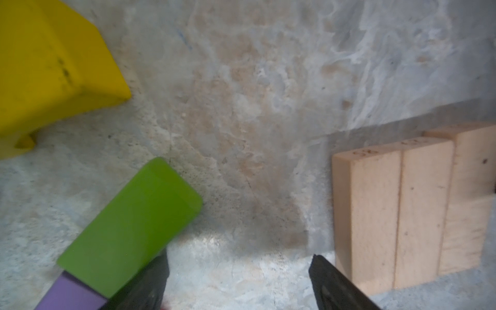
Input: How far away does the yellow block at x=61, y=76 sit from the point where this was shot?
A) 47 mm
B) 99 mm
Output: A) 47 mm
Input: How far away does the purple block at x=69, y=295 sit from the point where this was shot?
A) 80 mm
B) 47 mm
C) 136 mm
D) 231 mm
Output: A) 80 mm
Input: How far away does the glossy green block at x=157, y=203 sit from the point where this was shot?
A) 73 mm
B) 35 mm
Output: A) 73 mm
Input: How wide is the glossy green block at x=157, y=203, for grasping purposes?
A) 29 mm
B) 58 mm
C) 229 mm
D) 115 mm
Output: A) 29 mm
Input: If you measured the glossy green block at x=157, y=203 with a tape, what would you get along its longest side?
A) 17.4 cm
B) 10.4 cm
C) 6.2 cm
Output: C) 6.2 cm
